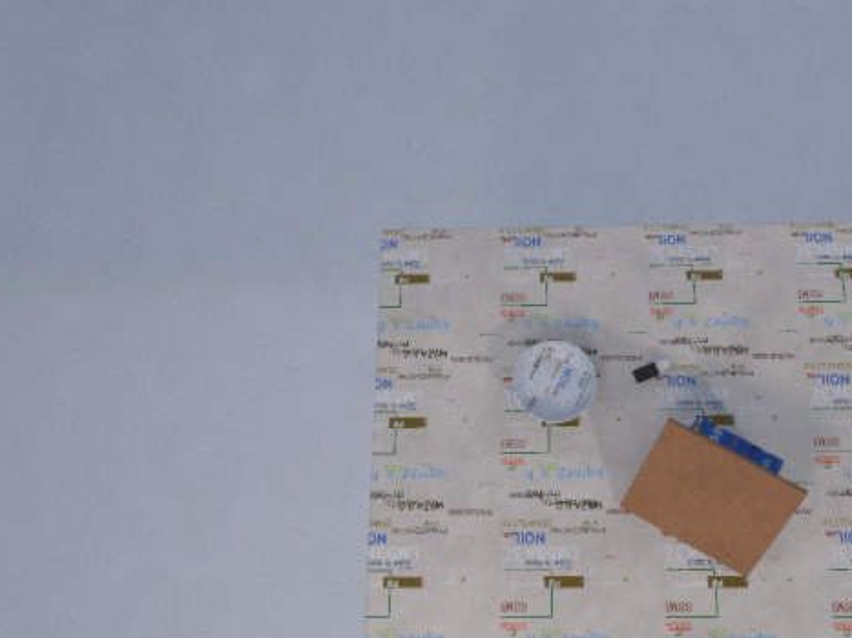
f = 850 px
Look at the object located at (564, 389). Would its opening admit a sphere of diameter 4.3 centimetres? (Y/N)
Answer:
Y
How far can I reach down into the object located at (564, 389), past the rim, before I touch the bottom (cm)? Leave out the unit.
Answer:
2.0
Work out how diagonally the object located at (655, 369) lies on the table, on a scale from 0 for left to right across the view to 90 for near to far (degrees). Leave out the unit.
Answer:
21
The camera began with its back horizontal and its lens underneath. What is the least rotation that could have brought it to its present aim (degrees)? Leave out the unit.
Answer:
19
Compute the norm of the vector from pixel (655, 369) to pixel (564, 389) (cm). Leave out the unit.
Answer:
10.4
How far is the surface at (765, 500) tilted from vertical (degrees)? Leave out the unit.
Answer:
44
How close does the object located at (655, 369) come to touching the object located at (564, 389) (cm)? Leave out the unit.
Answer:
4.5
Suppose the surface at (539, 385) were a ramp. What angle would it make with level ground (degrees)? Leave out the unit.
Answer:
0
